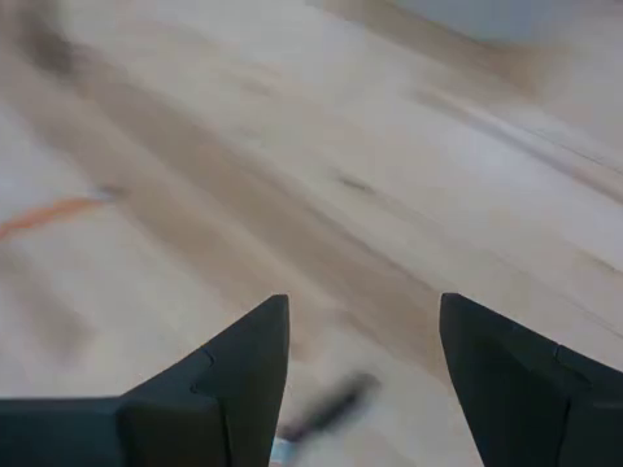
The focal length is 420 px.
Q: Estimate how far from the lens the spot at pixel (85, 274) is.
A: 31.6 centimeters.
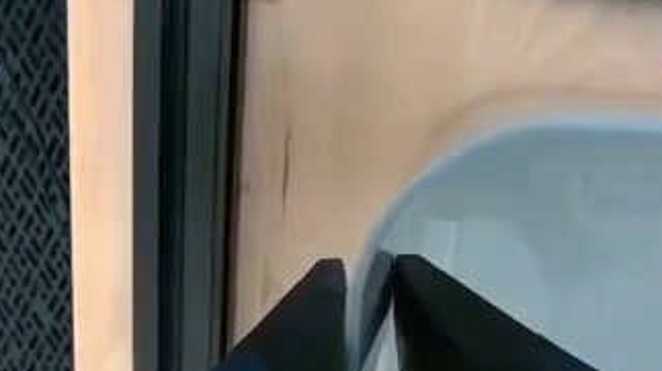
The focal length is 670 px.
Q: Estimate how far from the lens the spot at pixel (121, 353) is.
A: 17.3 centimeters.
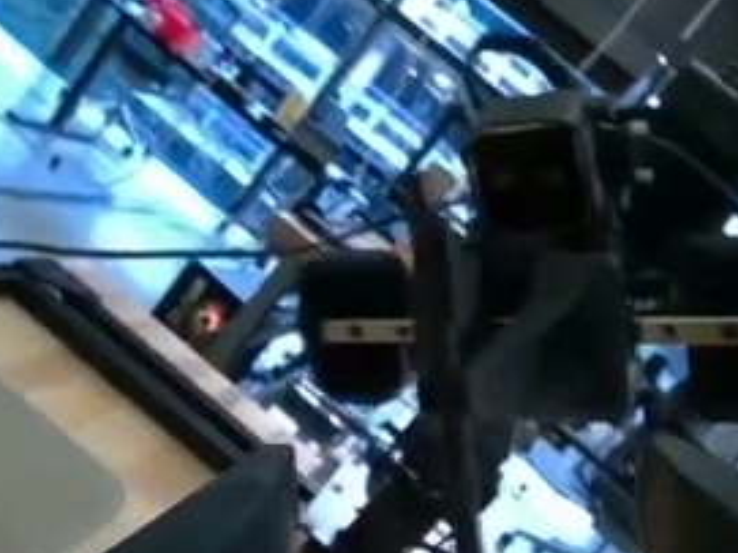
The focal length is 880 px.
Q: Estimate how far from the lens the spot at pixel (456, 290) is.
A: 25.1 centimeters.
